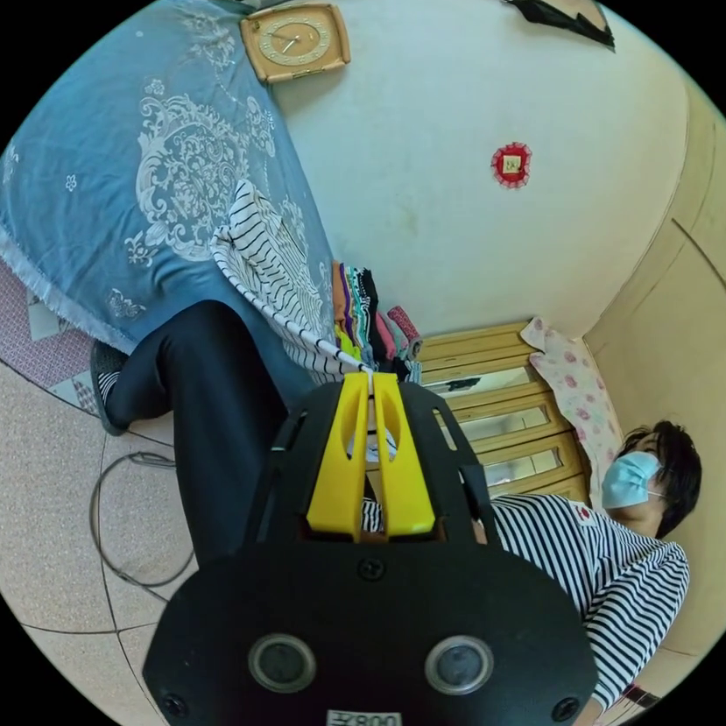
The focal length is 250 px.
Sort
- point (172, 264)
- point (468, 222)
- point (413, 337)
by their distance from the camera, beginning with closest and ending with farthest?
point (172, 264) → point (468, 222) → point (413, 337)

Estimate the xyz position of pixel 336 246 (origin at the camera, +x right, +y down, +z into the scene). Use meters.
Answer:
(-0.194, -0.852, 1.698)

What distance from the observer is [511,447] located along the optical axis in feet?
6.51

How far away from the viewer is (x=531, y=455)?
1898 mm

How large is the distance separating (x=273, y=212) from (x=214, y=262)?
0.47m

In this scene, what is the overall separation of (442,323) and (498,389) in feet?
3.02

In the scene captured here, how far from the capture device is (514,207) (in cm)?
142.8

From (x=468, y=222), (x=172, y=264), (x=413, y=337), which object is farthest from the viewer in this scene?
(x=413, y=337)

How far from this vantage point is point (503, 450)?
6.539ft

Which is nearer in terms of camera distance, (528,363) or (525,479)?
(525,479)

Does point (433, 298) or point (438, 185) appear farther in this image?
point (433, 298)

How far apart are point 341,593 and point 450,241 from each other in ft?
6.77

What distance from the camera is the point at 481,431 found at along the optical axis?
2.17m

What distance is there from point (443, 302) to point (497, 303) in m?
0.64

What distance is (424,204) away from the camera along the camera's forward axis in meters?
1.45

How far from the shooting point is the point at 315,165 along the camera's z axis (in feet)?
3.85

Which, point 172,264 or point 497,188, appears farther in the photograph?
point 497,188

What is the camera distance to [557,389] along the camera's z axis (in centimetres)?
200.7

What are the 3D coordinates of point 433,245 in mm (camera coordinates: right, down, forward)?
(532, -913, 1751)

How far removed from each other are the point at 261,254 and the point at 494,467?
2.35m

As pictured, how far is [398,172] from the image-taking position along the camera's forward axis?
125.3cm

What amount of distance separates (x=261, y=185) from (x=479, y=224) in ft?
5.13

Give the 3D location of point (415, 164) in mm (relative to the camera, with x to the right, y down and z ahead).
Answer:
(304, -1214, 1208)
